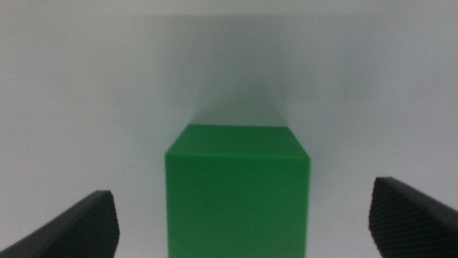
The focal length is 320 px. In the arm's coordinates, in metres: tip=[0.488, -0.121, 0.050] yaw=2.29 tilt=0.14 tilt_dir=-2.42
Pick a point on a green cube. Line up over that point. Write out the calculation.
Green cube: pixel (239, 188)
Spot straight below the gripper: (239, 204)
Offset right in the picture: about 0.000 m
Offset up in the picture: about 0.006 m
Picture right, in the arm's axes = (cos(yaw), sin(yaw)) = (cos(2.29), sin(2.29)) = (-0.659, 0.752)
Picture up, in the arm's axes = (-sin(yaw), cos(yaw)) = (-0.752, -0.659)
Move = offset right * picture right + offset up * picture up = 0.000 * (-0.659, 0.752) + 0.006 * (-0.752, -0.659) = (-0.005, -0.004) m
Target = tip + move = (0.488, -0.121) + (-0.005, -0.004) = (0.483, -0.125) m
Distance to move = sqrt((-0.005)^2 + (-0.004)^2) = 0.006 m
Lined up before the move (within 0.02 m)? 0.006 < 0.02, so yes
